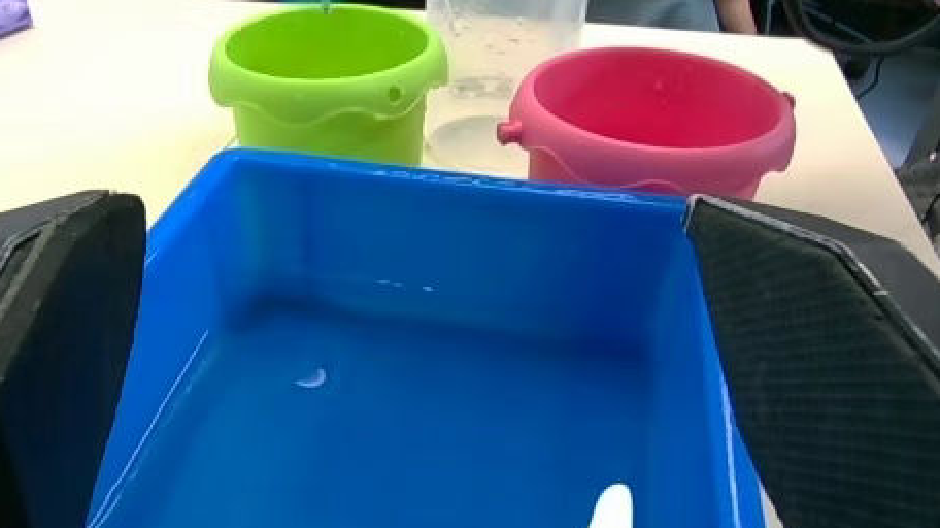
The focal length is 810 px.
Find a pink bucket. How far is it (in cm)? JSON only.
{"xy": [627, 118], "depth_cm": 39.1}
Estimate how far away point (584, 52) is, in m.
0.38
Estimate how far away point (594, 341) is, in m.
0.32
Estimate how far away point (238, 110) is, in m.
0.37
